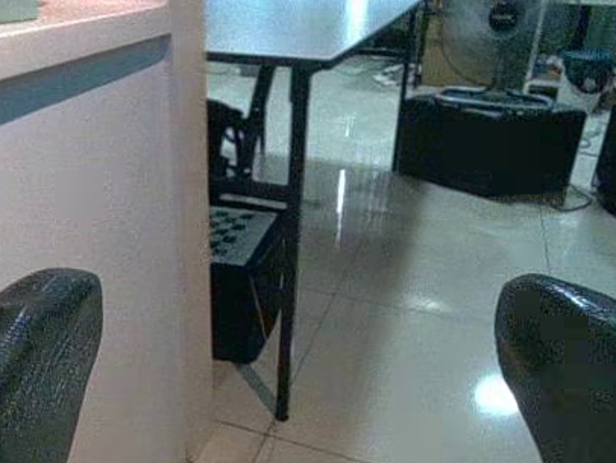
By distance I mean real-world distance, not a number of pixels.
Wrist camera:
The Euclidean distance from the point at x=128, y=237 to the point at x=176, y=0 measures 30.0 cm.
The camera is separated from the point at x=128, y=237 by 75.2 cm.
The image puts the point at x=157, y=331 at a depth of 86.6 cm.
The distance separating the point at x=140, y=37 and the point at x=157, y=331 is roughly 40.2 cm.
Looking through the camera, the point at x=15, y=196 is about 54.6 cm away.
